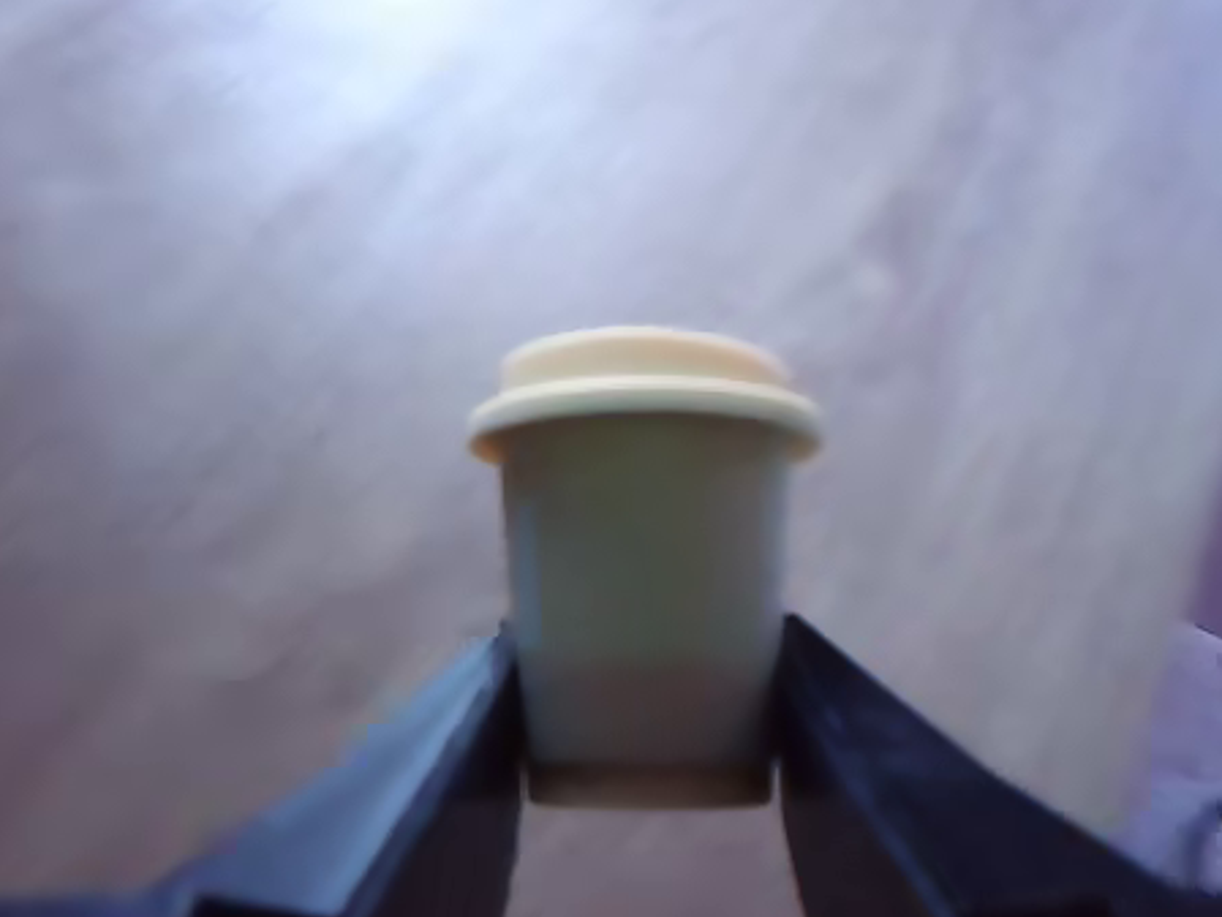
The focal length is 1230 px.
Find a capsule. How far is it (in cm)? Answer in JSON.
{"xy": [646, 553], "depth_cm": 11.3}
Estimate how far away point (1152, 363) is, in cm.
28.3
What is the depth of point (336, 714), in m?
0.231
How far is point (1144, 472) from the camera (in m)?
0.264
